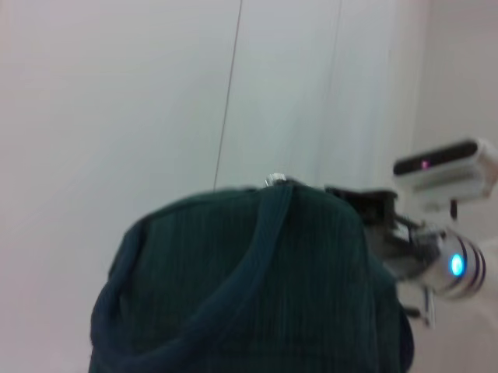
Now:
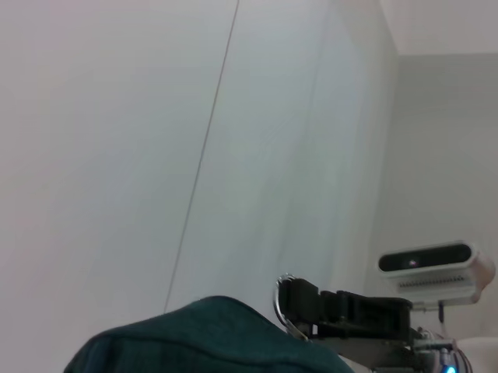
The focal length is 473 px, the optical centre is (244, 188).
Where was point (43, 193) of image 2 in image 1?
[82, 131]
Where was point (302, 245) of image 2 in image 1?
[338, 171]
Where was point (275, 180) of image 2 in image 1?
[305, 106]
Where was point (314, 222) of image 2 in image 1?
[349, 147]
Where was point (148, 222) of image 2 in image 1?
[183, 154]
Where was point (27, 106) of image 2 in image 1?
[56, 46]
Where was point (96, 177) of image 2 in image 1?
[129, 113]
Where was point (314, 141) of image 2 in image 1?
[345, 63]
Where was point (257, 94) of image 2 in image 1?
[281, 17]
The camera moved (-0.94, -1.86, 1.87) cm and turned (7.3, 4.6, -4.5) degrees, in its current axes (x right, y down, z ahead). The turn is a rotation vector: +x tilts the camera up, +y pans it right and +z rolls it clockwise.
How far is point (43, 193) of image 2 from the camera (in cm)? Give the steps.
In image 1: (82, 131)
Lens distortion: small
Corrected for the turn = (82, 131) rotated by (-7.3, -4.6, 4.5) degrees = (43, 176)
Disparity in y = 176 - 193 = -17 px
Pixels from centre = 176 - 188 = -12 px
Depth = (focal length * move down - pixels from centre * move ahead) / disparity = (473 * (-1.86) - (-12) * 1.87) / (-17) = (-879.78 - (-22.44)) / (-17) = -857.34 / (-17) = 50.4 cm
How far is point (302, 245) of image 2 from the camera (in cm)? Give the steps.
In image 1: (338, 171)
Lens distortion: small
Corrected for the turn = (338, 171) rotated by (-7.3, -4.6, 4.5) degrees = (298, 237)
Disparity in y = 237 - 245 = -8 px, too small to triangulate
Estimated depth ~ 116.2 cm
